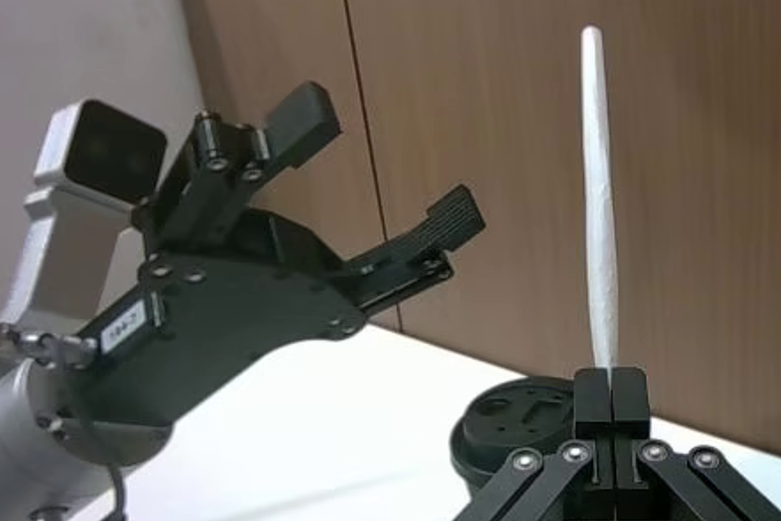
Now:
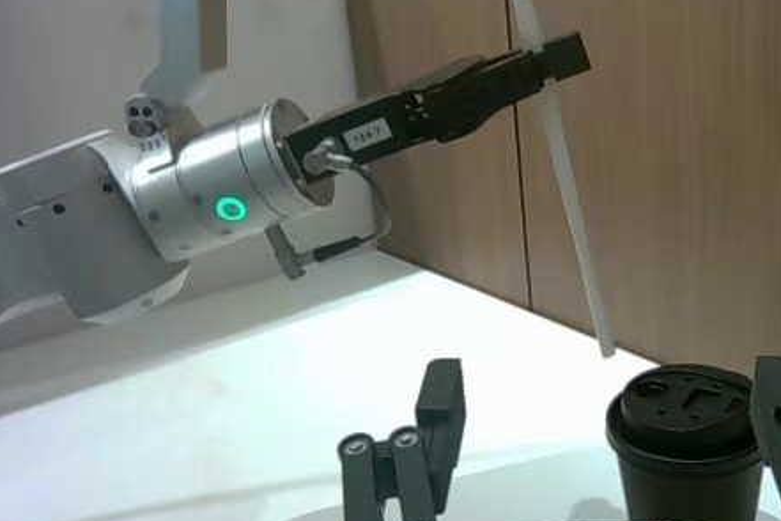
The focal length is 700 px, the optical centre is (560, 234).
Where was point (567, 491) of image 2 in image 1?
[431, 517]
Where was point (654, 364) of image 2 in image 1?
[517, 376]
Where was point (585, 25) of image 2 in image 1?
[426, 43]
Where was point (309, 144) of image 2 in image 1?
moved
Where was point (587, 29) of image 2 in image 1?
[428, 47]
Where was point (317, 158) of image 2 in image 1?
moved
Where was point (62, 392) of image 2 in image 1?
out of view
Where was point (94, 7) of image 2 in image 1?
out of view
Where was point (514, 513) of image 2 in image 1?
out of view
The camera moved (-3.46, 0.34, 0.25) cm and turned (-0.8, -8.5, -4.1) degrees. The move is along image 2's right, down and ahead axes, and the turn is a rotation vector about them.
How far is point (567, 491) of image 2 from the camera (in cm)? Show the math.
Match in image 1: (431, 517)
Lens distortion: small
Corrected for the turn = (431, 517) rotated by (0.8, 8.5, 4.1) degrees = (518, 495)
Parallax in x = 518 − 567 = -49 px
Pixels from centre = 518 − 560 = -42 px
Depth = (focal length × move right − pixels from centre × move ahead) / parallax = (700 × (-3.46) − (-42) × 0.25) / (-49) = (-2422 − (-10.5)) / (-49) = -2411.5 / (-49) = 49.2 cm
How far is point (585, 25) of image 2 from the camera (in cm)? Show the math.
Match in image 1: (426, 43)
Lens distortion: small
Corrected for the turn = (426, 43) rotated by (0.8, 8.5, 4.1) degrees = (545, 30)
Parallax in x = 545 − 585 = -40 px
Pixels from centre = 545 − 560 = -15 px
Depth = (focal length × move right − pixels from centre × move ahead) / parallax = (700 × (-3.46) − (-15) × 0.25) / (-40) = (-2422 − (-3.75)) / (-40) = -2418.25 / (-40) = 60.5 cm
